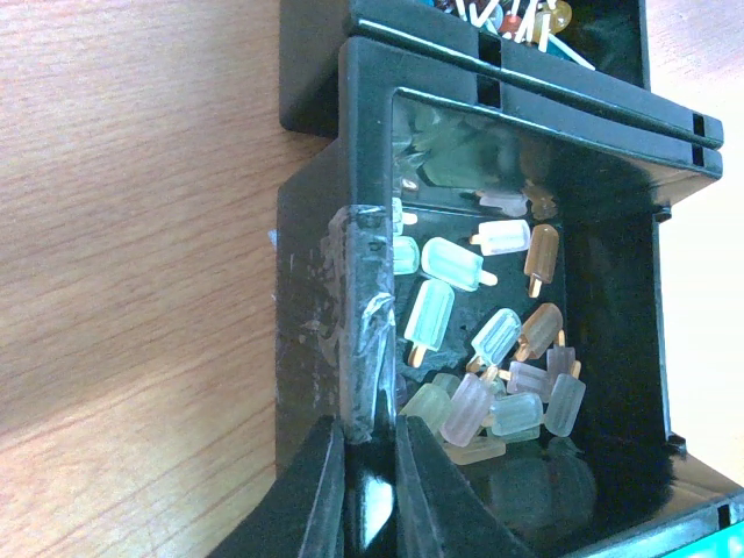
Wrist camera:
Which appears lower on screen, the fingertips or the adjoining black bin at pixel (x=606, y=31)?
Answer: the fingertips
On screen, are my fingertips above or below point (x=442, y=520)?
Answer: above
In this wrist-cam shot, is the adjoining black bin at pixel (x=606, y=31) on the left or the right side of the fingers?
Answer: right
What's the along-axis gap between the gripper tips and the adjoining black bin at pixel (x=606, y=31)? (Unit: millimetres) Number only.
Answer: 167
